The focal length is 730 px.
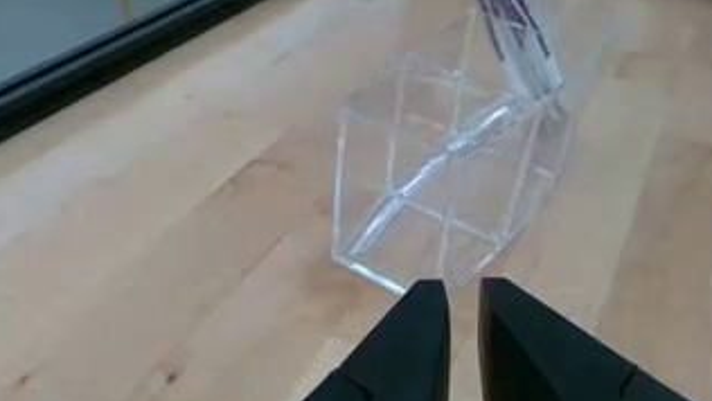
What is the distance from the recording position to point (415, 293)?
0.098 m

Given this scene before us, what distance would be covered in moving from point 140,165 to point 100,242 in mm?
59

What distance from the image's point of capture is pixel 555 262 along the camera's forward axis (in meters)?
0.336

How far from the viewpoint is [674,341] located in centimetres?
30.1

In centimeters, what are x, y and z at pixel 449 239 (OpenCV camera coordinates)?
(4.4, 1.8, 34.4)

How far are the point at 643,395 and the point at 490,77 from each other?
0.424 metres

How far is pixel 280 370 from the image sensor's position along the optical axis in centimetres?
27.4

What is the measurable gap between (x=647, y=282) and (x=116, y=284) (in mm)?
233

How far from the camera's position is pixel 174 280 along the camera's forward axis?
30.7 centimetres

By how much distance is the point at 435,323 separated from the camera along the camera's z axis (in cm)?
8.7

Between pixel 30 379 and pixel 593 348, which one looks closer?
pixel 593 348

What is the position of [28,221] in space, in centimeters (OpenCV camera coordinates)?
(-14.4, 0.9, 32.8)

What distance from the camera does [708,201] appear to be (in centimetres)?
38.4

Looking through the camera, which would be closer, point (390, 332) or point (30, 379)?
point (390, 332)

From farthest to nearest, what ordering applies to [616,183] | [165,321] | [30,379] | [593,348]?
[616,183] > [165,321] > [30,379] > [593,348]

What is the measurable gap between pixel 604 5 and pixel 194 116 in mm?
369

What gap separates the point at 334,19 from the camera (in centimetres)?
52.9

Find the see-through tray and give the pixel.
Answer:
(442, 181)
